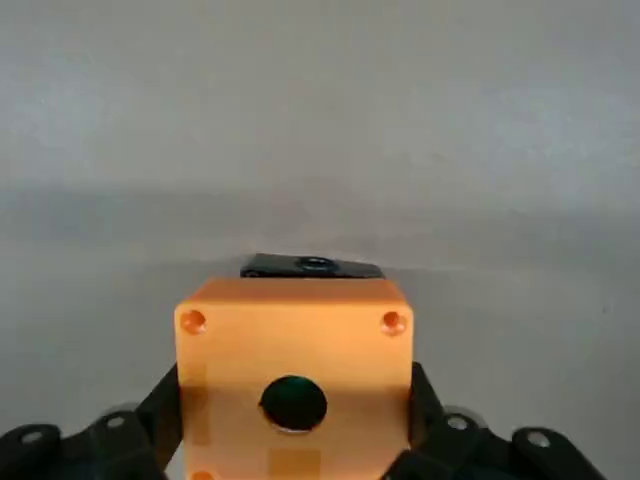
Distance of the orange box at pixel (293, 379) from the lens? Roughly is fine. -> 13cm.
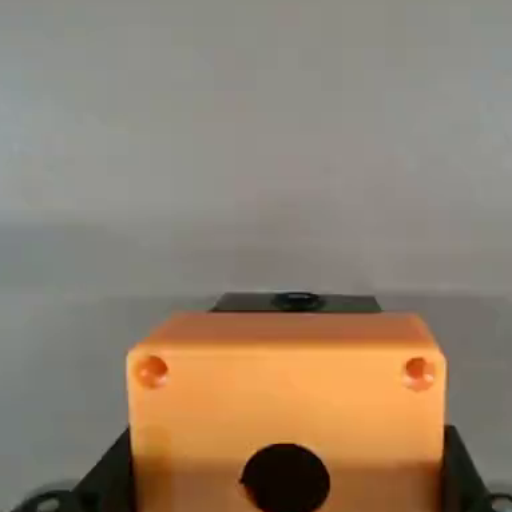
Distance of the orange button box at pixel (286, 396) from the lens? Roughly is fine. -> 12cm.
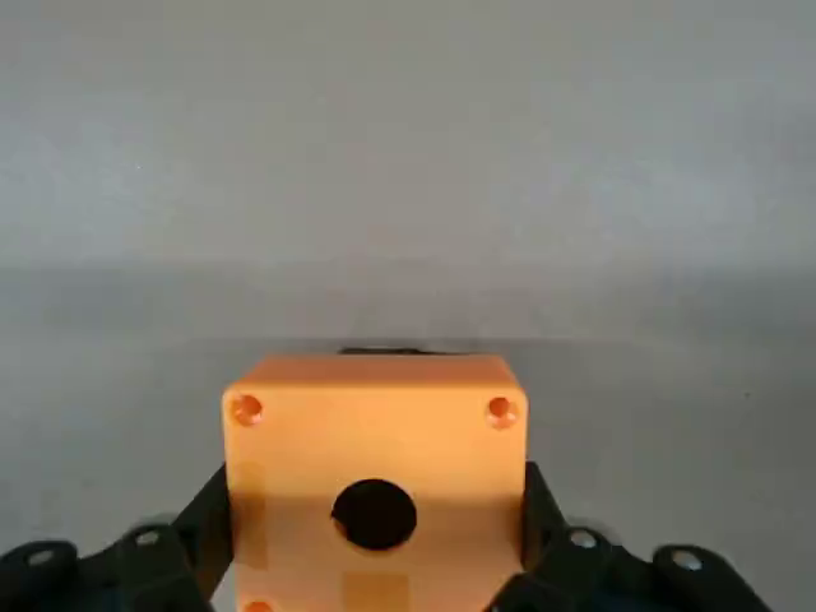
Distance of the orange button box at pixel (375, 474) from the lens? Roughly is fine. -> 12cm.
